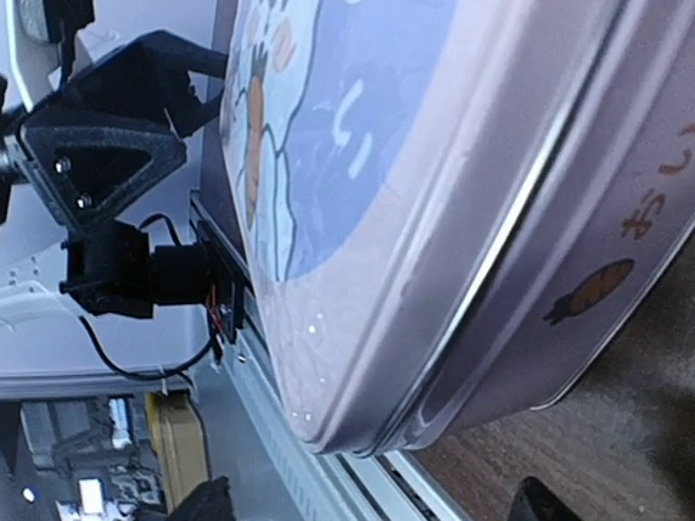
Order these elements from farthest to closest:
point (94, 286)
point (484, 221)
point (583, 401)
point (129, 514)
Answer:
point (129, 514)
point (94, 286)
point (583, 401)
point (484, 221)

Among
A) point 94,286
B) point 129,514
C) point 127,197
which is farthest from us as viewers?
point 129,514

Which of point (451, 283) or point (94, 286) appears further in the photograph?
point (94, 286)

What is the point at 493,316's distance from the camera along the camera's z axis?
0.076 m

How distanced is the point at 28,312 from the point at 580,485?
1.557ft

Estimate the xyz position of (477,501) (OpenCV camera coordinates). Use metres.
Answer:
(0.045, 0.085, 0.154)

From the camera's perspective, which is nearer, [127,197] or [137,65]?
[127,197]

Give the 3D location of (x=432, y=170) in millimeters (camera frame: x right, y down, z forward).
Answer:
(10, -11, 59)

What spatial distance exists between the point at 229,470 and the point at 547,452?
0.483 m

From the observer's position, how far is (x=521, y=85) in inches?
1.97

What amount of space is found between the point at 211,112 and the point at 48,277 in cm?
26.0

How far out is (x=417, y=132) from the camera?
0.061 meters

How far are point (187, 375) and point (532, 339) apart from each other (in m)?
0.704

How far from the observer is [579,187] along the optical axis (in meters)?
0.061

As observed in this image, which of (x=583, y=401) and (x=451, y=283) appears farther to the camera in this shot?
(x=583, y=401)

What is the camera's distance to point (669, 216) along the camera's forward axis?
0.077 meters

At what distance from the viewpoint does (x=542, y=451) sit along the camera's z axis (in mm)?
128

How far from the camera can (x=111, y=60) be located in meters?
0.227

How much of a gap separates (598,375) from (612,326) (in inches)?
0.73

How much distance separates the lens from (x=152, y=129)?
0.187 m

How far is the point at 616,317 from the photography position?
0.098 m

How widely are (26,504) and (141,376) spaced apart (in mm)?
3284

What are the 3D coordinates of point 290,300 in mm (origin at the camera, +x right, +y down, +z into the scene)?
(-12, 8, 103)
